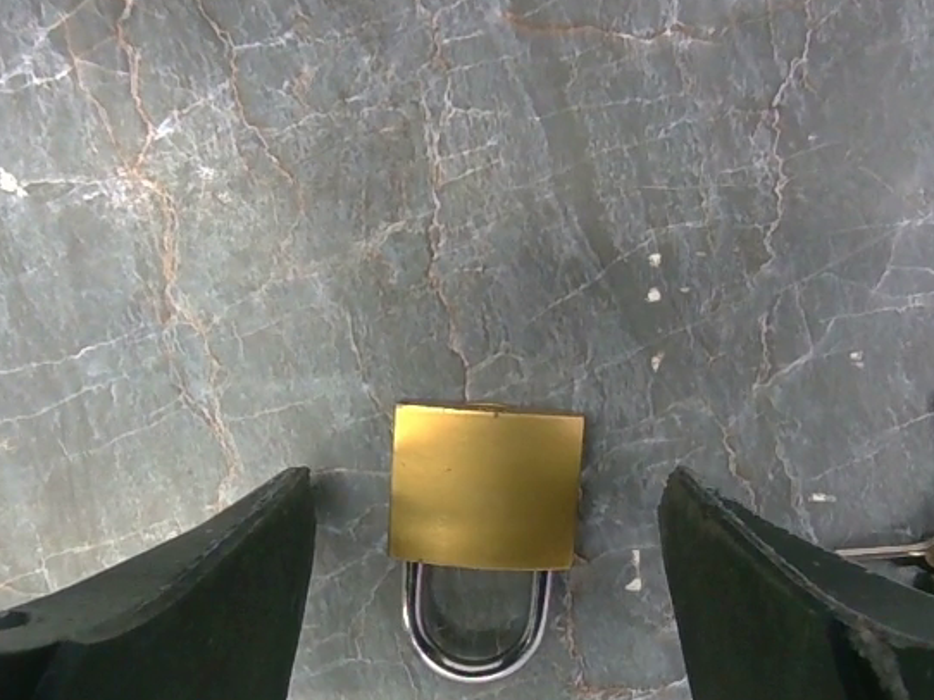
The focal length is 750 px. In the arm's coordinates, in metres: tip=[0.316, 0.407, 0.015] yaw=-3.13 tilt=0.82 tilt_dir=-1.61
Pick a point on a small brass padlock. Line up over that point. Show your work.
Small brass padlock: at (486, 459)
Going straight down, the gripper lands at: (488, 481)
Offset right in the picture ~ 0.000 m
Offset up in the picture ~ 0.006 m
Picture right, in the arm's axes = (cos(yaw), sin(yaw)) = (cos(-3.13), sin(-3.13)) = (-1.000, -0.012)
Picture up, in the arm's axes = (-sin(yaw), cos(yaw)) = (0.012, -1.000)
Move = offset right * picture right + offset up * picture up = 0.000 * (-1.000, -0.012) + 0.006 * (0.012, -1.000) = (0.000, -0.006) m
New position = tip + move = (0.316, 0.407) + (0.000, -0.006) = (0.316, 0.401) m
Length of the move = sqrt(0.000**2 + (-0.006)**2) = 0.006 m
Lined up to begin with (within 0.02 m)? 0.006 < 0.02, so yes
